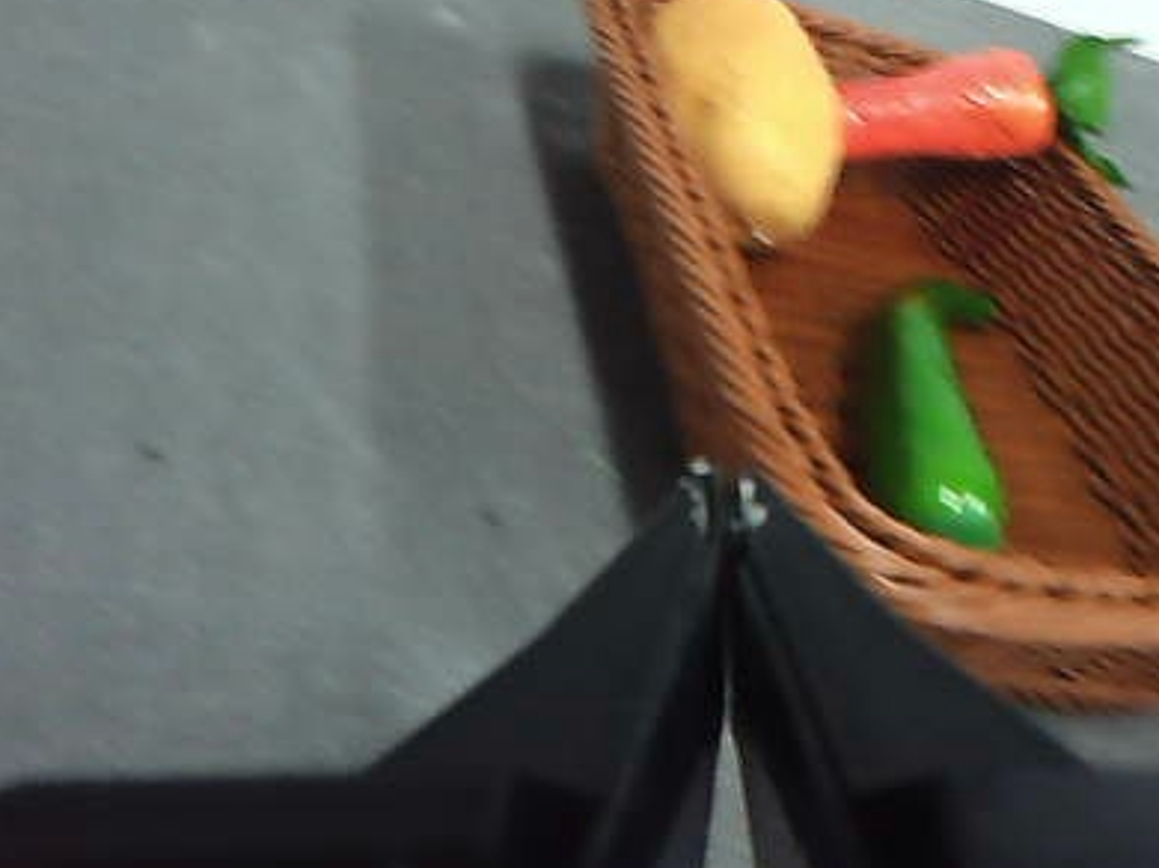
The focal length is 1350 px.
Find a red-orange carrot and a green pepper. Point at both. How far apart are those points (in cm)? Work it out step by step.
Red-orange carrot: pixel (943, 108), depth ≈ 47.6 cm
Green pepper: pixel (928, 423), depth ≈ 33.4 cm
Gap across the image ≈ 9.6 cm
Depth gap = 47.6 − 33.4 = 14.2 cm
Straight-line distance = √(gap across the image² + depth gap²) = √(9.6² + 14.2²) = 17.1 cm
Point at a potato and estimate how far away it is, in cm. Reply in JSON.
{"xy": [756, 108], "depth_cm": 39.4}
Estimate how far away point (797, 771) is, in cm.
8.9
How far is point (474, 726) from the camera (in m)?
0.084
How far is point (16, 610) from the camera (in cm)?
23.6
